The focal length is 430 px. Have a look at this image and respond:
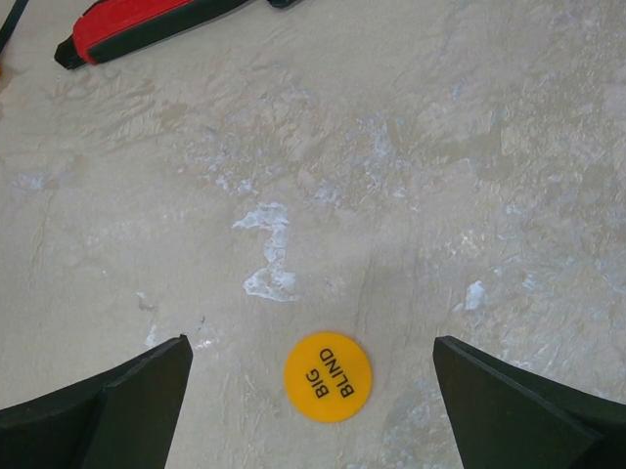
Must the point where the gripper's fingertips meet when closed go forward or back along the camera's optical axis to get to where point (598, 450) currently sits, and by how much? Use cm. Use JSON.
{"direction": "back", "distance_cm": 8.4}

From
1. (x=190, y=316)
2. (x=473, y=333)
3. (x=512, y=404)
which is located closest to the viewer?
(x=512, y=404)

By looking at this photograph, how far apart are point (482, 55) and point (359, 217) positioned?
0.119m

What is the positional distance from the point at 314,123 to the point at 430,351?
14.7cm

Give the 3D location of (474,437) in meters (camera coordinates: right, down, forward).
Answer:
(0.042, 0.052, 0.108)

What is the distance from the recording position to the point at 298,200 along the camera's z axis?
0.819 ft

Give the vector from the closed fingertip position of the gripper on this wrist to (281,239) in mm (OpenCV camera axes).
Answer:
(-18, -35, 103)

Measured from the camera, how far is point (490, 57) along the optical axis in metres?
0.245

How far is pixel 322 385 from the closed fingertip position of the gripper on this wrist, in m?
0.099

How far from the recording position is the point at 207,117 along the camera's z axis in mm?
264

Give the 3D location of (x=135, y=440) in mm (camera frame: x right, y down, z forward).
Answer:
(-42, 49, 99)

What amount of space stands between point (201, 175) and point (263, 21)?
10.4 centimetres

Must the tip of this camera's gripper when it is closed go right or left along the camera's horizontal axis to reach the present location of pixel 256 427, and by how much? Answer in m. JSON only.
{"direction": "left", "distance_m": 0.031}

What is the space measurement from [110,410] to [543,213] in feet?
0.742

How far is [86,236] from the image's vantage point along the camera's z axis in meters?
0.265

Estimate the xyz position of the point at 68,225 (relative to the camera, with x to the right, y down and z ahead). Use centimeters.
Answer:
(-15.4, -0.6, 26.7)

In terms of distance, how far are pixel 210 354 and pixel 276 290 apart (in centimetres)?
5.3

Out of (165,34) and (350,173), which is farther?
(165,34)

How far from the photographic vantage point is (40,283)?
0.265m

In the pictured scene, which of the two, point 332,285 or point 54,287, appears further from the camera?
point 54,287

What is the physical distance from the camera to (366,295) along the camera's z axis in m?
0.238

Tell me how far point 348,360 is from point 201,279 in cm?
9.8

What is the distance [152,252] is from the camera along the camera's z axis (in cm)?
25.8

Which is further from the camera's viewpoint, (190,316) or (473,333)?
(190,316)

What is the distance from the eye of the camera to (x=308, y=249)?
0.245 metres

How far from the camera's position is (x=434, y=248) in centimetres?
23.6

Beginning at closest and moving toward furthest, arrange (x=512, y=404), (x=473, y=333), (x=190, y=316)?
(x=512, y=404)
(x=473, y=333)
(x=190, y=316)
